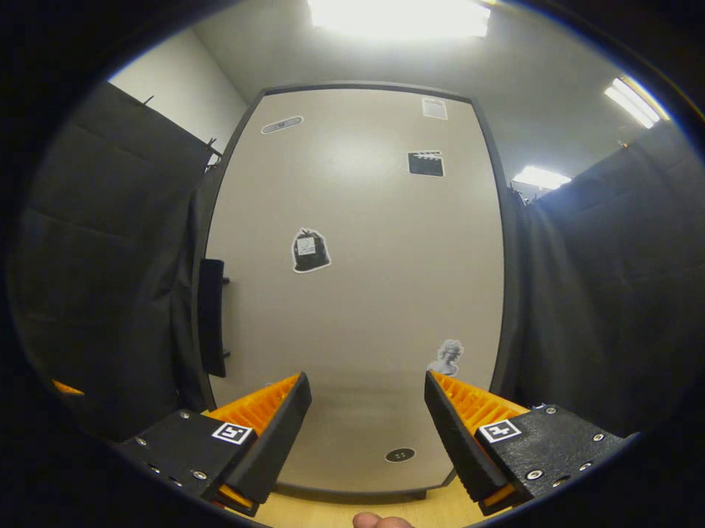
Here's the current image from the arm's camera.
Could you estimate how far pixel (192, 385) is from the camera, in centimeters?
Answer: 72.6
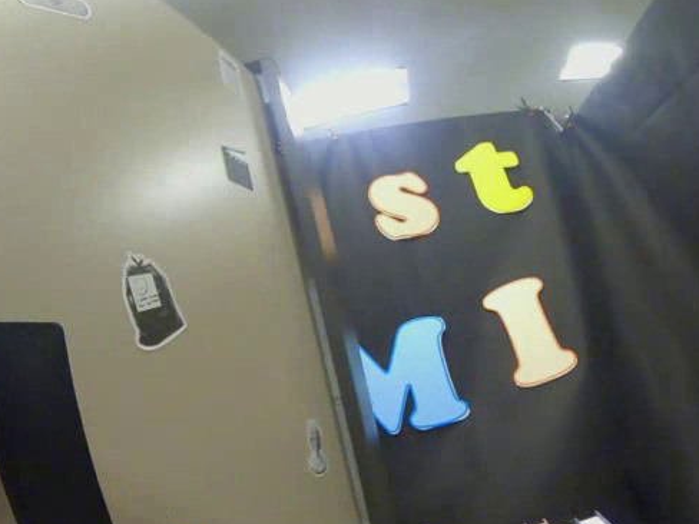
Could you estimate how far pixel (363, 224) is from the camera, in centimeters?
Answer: 114.5
